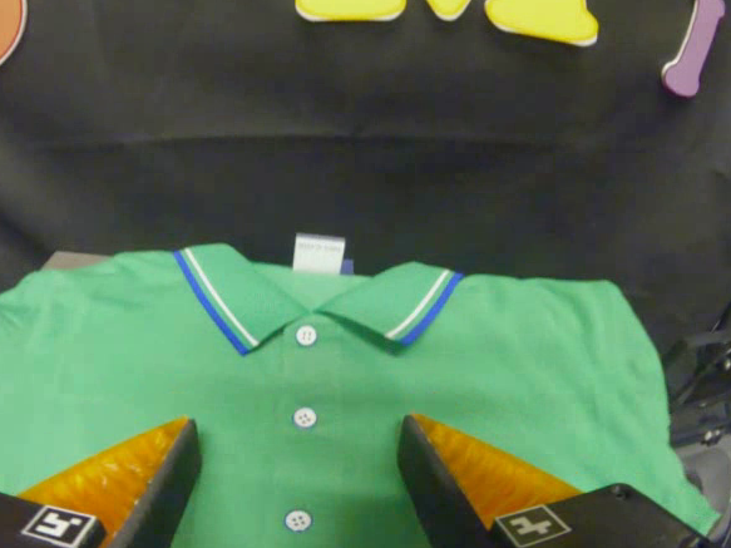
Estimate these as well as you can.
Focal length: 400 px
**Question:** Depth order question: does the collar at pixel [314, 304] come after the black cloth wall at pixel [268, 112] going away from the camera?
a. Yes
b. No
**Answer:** b

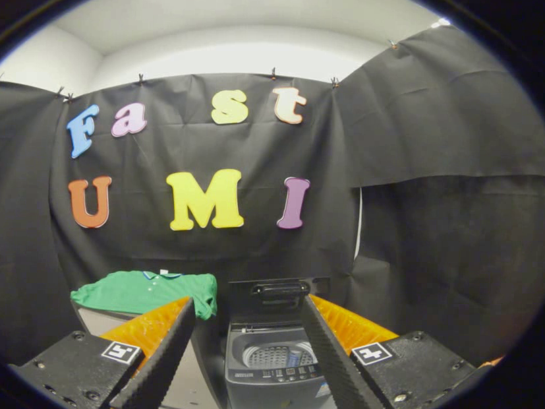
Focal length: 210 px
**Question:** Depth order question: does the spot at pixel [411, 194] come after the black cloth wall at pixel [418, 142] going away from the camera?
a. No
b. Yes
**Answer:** b

